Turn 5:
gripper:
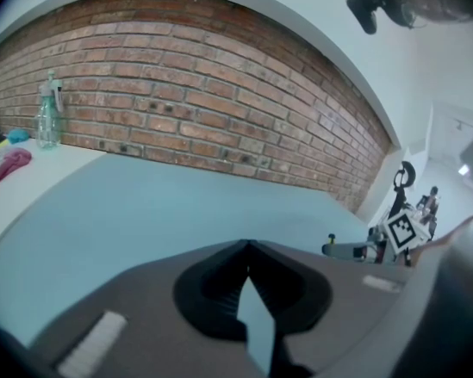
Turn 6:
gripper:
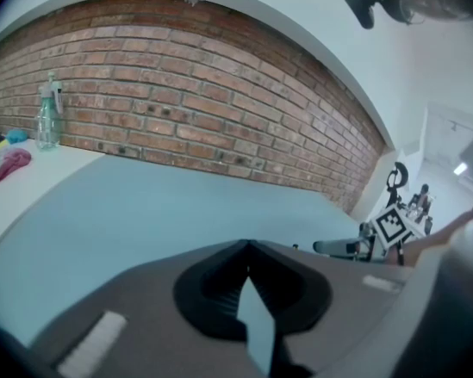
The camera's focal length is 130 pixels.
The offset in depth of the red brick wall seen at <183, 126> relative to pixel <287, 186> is -274 mm.
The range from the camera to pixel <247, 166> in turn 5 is 568 mm.
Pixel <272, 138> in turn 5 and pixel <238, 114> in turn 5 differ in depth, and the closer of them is pixel <238, 114> in turn 5.
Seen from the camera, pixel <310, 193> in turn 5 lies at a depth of 663 mm.
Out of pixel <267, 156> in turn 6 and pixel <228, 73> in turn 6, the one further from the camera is pixel <267, 156> in turn 6.
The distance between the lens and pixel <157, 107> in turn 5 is 373 mm.
